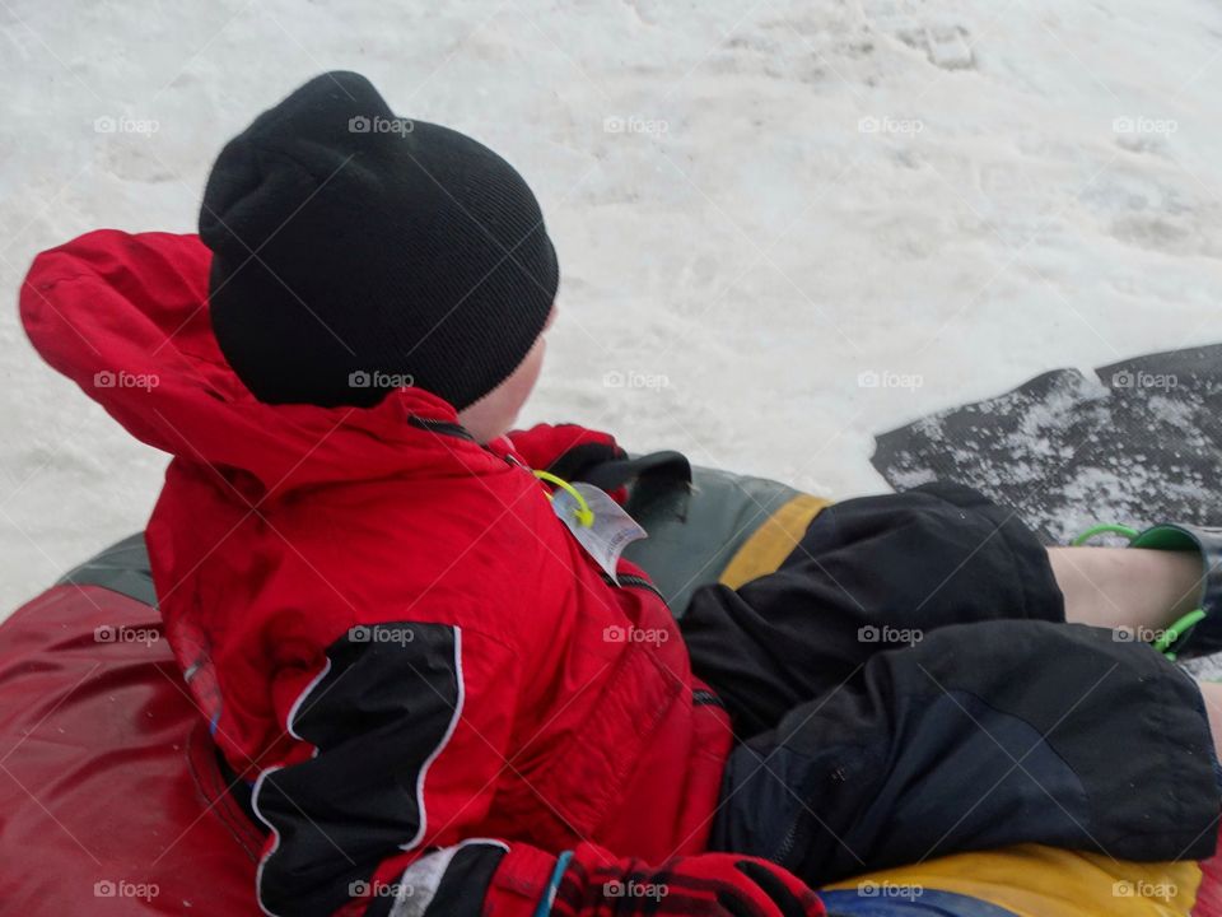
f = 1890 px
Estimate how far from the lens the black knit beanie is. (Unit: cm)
Approx. 102.1cm.

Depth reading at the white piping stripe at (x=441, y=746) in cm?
Approx. 100.9cm.

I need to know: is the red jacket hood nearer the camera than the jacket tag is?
Yes.

